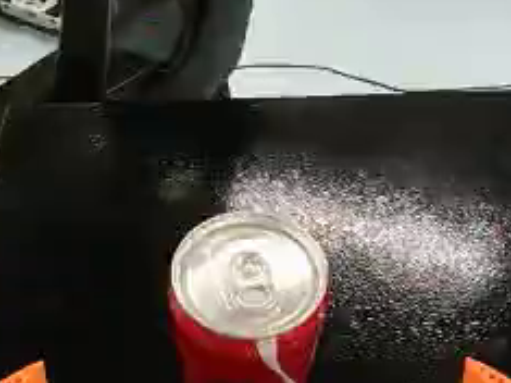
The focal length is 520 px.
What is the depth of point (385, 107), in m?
0.411
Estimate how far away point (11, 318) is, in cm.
29.1
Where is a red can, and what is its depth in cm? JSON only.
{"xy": [251, 277], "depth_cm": 18.6}
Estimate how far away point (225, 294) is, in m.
0.182
